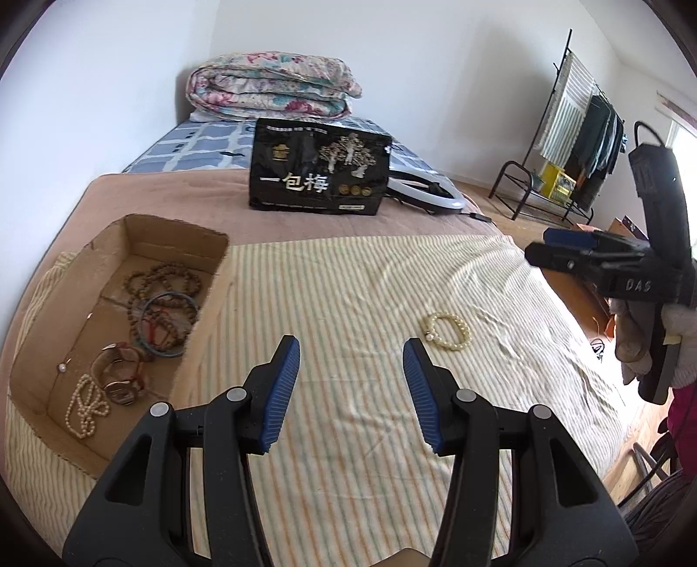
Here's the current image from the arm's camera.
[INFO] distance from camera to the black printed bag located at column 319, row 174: 42 centimeters.
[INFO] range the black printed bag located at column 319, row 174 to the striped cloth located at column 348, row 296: 22 centimeters.
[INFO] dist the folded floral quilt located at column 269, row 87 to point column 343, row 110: 34 centimeters.
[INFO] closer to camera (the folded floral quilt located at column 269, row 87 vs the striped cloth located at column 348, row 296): The striped cloth.
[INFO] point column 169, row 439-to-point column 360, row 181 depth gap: 39 centimeters.
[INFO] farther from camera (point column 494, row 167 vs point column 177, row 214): Point column 494, row 167.
